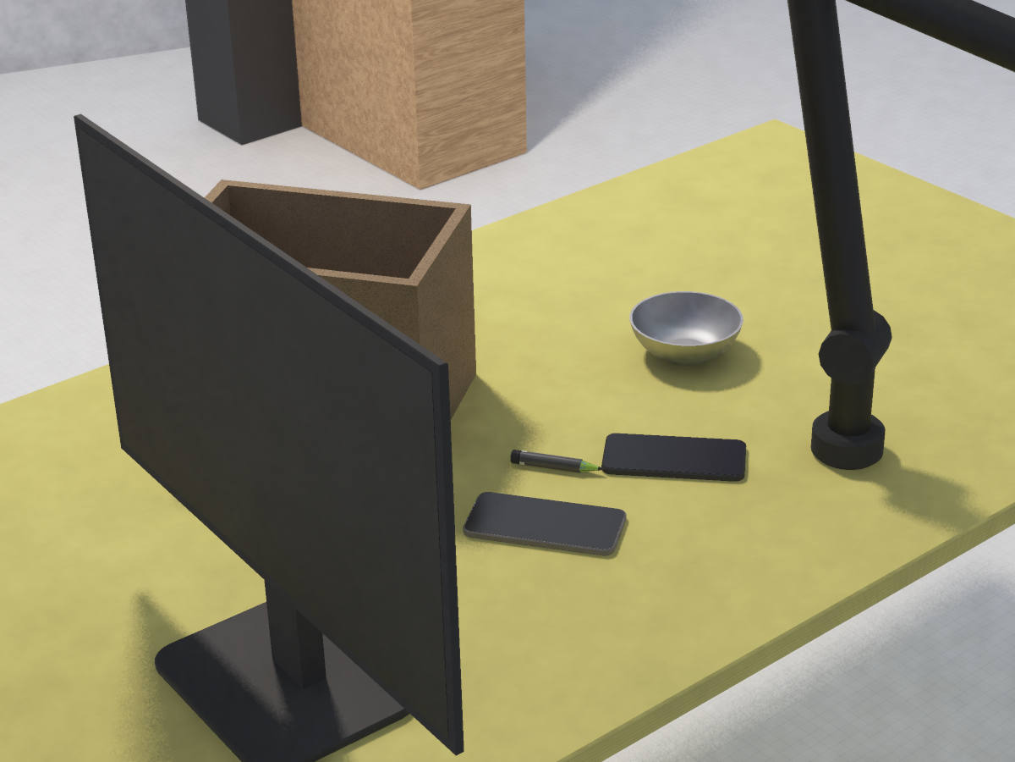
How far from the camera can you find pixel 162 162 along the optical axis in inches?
184.34

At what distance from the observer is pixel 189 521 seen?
2.04m

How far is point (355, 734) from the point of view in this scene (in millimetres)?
1736

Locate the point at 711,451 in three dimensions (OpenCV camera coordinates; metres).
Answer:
(0.222, 0.077, 2.124)

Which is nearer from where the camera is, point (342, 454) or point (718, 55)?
point (342, 454)

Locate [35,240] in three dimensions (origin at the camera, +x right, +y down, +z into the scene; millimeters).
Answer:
(-1048, -310, 4329)

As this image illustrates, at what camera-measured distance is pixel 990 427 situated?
2.17 metres

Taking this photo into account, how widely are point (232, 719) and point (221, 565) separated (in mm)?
253

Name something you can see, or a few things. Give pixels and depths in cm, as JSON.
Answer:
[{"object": "monitor", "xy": [282, 467], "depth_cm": 164.2}, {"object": "marker", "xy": [551, 461], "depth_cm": 210.6}]

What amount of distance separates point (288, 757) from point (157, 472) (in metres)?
0.33

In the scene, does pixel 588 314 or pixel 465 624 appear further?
pixel 588 314

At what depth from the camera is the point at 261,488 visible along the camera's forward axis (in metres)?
1.69

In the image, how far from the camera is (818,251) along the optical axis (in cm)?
254.9

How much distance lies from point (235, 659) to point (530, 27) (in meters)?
3.81

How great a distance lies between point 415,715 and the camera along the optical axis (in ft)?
5.20

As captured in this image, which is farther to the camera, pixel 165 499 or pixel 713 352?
pixel 713 352

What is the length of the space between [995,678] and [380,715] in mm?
1494

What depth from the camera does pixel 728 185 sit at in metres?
2.73
